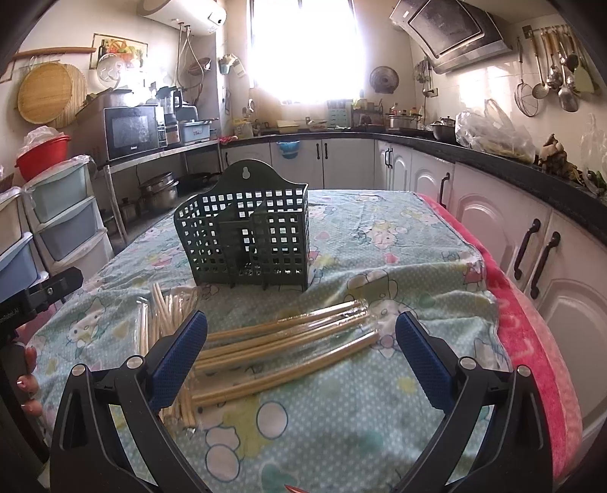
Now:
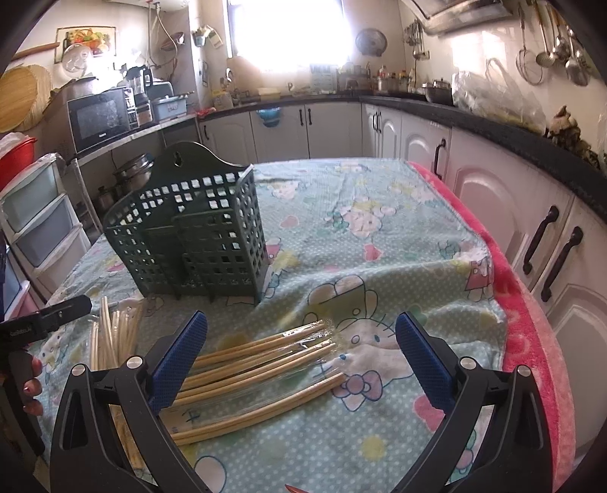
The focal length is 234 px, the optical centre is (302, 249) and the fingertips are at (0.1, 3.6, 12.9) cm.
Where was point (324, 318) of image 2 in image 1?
[359, 298]
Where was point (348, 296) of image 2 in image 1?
[376, 283]
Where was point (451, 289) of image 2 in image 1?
[452, 282]
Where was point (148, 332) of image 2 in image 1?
[206, 310]
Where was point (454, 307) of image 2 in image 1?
[455, 292]
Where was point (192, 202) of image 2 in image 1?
[254, 209]
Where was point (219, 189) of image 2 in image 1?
[278, 200]
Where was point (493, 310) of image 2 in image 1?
[486, 295]
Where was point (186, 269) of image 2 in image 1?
[246, 260]
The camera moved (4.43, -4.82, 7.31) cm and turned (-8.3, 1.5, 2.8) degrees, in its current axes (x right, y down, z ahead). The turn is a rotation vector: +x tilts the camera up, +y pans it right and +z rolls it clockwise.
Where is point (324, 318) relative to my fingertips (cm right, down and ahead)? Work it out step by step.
Same point in image 1: (359, 298)
Lens distortion: small
Corrected for the turn = (359, 298) rotated by (8.3, -1.5, -2.8) degrees = (353, 261)
Parallax in y = 261 - 318 = -57 px
Pixels from centre = 261 - 249 = 12 px
Depth = (focal length * move down - pixels from centre * move ahead) / parallax = (234 * (-4.82) - 12 * 7.31) / (-57) = (-1127.88 - 87.72) / (-57) = -1215.6 / (-57) = 21.3 cm
Right of the camera ≈ 2.1 cm
Down from the camera ≈ 6.5 cm
Offset = (right, down, depth) - fingertips = (2.1, 6.5, 21.3) - (0.1, 3.6, 12.9) = (2.0, 2.9, 8.4) cm
Is that point where the fingertips would close? no
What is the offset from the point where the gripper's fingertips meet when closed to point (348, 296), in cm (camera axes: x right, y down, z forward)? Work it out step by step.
Same point in image 1: (376, 283)
Lens distortion: small
Corrected for the turn = (376, 283) rotated by (8.3, -1.5, -2.8) degrees = (369, 245)
Parallax in y = 245 - 296 = -51 px
Pixels from centre = 245 - 249 = -4 px
Depth = (focal length * move down - pixels from centre * move ahead) / parallax = (234 * (-4.82) - (-4) * 7.31) / (-51) = (-1127.88 - (-29.24)) / (-51) = -1098.64 / (-51) = 21.5 cm
Right of the camera ≈ 4.4 cm
Down from the camera ≈ 4.5 cm
Offset = (right, down, depth) - fingertips = (4.4, 4.5, 21.5) - (0.1, 3.6, 12.9) = (4.3, 0.9, 8.6) cm
Is that point where the fingertips would close? no
